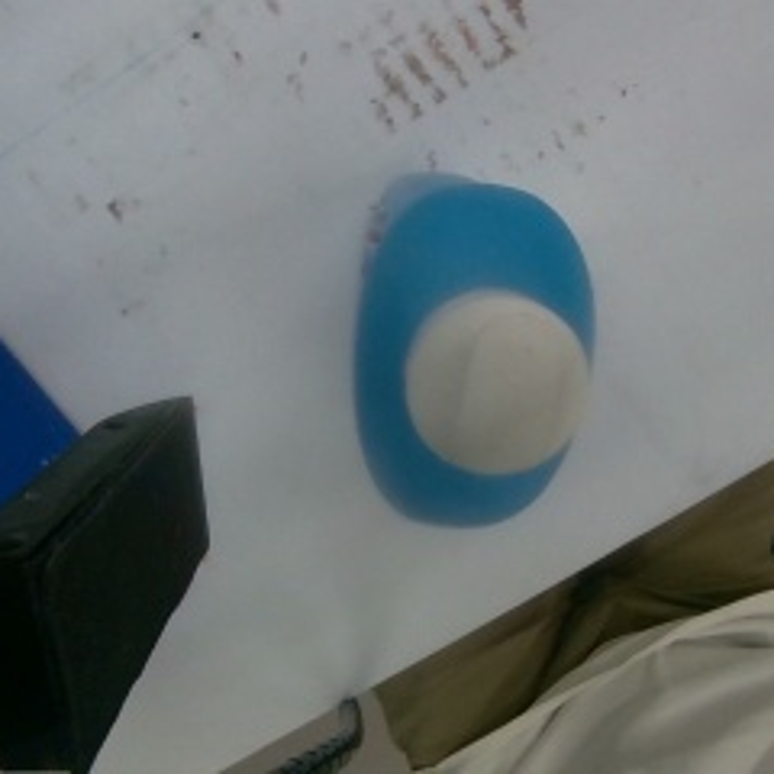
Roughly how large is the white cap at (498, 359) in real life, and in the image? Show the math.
Physical size ≈ 3.2 cm
Edges: (498, 291), (498, 472)
Size in pixels = 472 − 291 = 181 px
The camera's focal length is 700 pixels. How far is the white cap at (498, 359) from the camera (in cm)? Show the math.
Distance = focal length × physical size / size in pixels = 700 × 3.2 / 181 = 12.4 cm
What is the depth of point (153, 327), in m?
0.300
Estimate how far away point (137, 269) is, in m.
0.293
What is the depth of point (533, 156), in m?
0.296
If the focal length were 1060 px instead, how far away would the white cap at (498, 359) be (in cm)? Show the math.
Distance = focal length × physical size / size in pixels = 1060 × 3.2 / 181 = 18.7 cm
